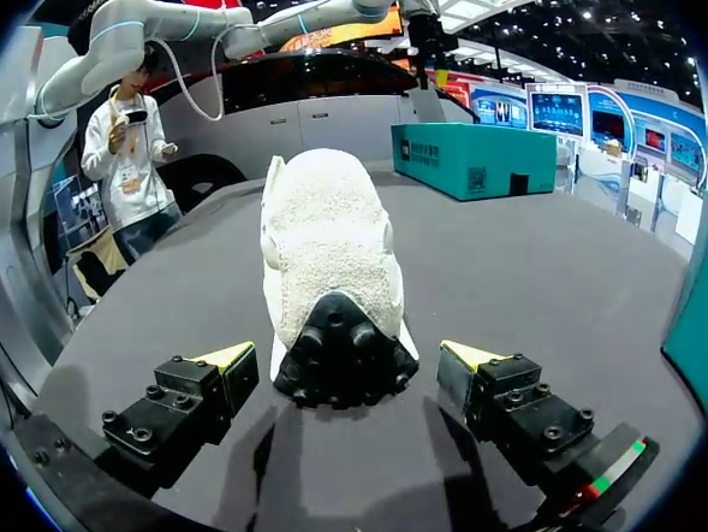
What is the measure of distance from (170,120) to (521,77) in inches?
290.97

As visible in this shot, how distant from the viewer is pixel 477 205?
0.40 metres

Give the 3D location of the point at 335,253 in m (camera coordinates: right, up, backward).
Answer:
(-0.007, 0.005, -0.103)

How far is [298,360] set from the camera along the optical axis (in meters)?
0.11

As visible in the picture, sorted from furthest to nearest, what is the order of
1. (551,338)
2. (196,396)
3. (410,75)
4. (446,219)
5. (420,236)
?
(410,75), (446,219), (420,236), (551,338), (196,396)

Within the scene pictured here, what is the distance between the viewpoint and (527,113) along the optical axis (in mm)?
4505

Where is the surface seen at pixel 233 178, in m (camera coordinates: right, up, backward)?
(-1.253, 0.902, -2.342)

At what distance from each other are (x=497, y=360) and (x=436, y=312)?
0.387 feet

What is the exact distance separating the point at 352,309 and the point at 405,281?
0.15m

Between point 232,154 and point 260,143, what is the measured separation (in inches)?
12.35

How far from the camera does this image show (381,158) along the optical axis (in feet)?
8.33

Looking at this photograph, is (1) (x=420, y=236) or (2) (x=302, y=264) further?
(1) (x=420, y=236)

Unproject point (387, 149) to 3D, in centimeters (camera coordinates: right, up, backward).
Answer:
(36.3, 122.9, -250.0)

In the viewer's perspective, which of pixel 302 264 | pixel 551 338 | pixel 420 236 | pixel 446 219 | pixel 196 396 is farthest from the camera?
pixel 446 219

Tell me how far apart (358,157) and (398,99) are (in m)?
0.79

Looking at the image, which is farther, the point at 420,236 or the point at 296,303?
the point at 420,236

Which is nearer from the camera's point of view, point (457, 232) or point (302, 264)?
point (302, 264)

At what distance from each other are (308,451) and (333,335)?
0.237 ft

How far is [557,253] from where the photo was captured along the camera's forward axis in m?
0.24

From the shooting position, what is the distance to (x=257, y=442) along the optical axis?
4.31 inches

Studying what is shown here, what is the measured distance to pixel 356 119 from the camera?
2.30 m

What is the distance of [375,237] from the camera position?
0.10 metres

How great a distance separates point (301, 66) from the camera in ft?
6.46
